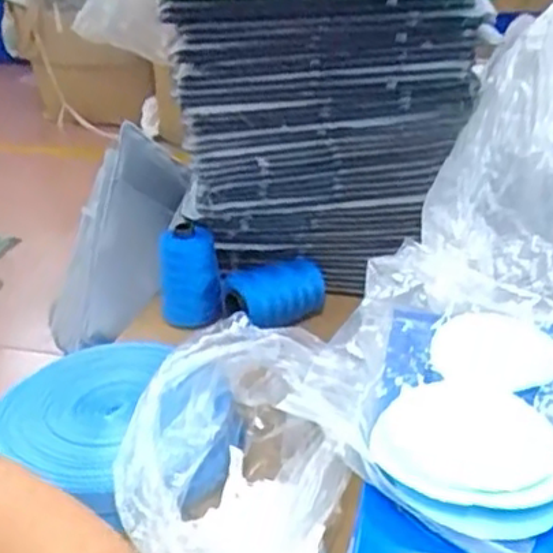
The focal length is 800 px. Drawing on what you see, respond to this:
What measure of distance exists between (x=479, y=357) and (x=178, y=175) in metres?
0.576

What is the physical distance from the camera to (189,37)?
807mm

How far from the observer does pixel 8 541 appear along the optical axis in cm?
30.5

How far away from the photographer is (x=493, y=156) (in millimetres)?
760

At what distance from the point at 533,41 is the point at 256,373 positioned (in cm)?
40.6

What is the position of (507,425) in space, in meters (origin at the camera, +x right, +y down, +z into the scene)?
(0.161, 0.104, 0.554)

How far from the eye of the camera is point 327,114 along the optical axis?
33.10 inches

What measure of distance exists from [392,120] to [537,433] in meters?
0.407

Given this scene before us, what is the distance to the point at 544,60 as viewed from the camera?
745 millimetres

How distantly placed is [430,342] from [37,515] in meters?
0.419

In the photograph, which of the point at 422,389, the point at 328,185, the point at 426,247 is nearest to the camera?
the point at 422,389

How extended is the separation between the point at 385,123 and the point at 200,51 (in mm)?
207

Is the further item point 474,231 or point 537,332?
point 474,231

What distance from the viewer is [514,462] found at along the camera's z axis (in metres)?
0.512

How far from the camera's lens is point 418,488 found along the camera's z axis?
1.630 ft

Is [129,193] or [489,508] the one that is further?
[129,193]

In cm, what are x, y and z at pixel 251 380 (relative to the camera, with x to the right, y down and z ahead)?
(-2.2, 9.1, 69.5)

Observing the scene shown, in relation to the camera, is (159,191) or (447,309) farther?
(159,191)

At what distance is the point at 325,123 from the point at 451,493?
1.525ft

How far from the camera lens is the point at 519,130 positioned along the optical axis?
74.9 centimetres

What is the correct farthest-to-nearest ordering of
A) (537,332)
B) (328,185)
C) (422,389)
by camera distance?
(328,185), (537,332), (422,389)

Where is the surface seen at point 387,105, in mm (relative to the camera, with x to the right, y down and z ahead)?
(115, -177, 834)

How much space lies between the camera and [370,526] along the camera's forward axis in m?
0.513
